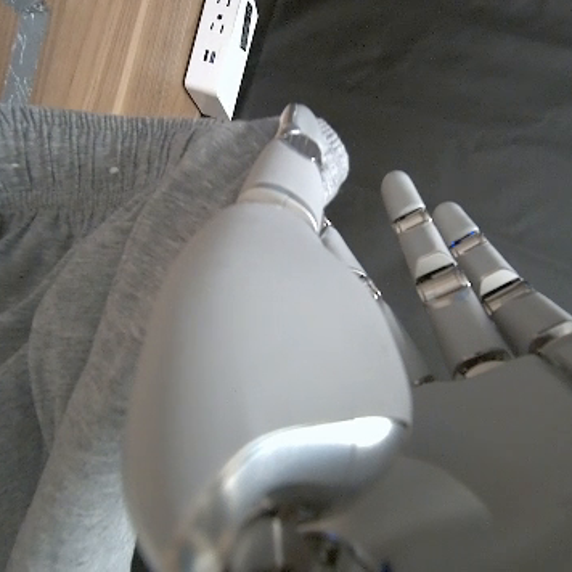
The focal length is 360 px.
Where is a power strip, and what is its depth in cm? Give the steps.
Location: (228, 15)
Edge pixels: (193, 45), (246, 59)
Size in the image = √((246 − 193)² + (59 − 45)²) = 55 px
True size ≈ 6.9 cm
Depth = focal length × true size / size in the image = 360 × 6.9 / 55 = 45.2 cm
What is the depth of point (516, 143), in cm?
45.2
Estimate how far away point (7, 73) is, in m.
0.23
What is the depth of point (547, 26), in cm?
44.6
